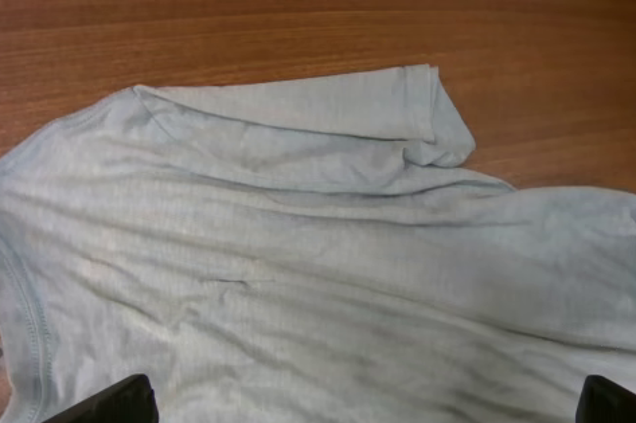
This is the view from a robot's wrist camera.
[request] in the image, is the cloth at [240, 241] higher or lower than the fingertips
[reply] higher
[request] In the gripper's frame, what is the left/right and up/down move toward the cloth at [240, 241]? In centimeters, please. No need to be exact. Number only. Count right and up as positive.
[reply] (-9, -6)
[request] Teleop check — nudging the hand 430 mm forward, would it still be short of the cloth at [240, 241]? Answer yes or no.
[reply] no
